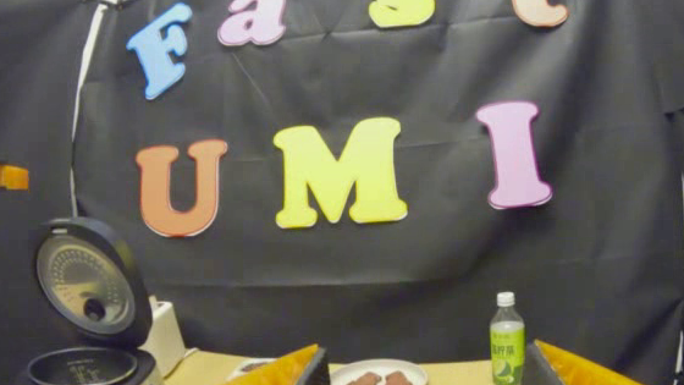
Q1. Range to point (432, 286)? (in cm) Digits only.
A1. 93.9

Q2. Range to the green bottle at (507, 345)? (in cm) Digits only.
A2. 57.6

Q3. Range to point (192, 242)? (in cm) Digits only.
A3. 105.2

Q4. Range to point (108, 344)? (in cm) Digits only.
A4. 54.8

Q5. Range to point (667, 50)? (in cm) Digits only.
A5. 70.9

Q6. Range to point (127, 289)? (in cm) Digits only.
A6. 53.7

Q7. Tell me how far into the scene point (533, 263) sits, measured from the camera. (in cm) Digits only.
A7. 86.9

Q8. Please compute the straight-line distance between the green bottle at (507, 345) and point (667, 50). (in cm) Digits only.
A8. 94.5

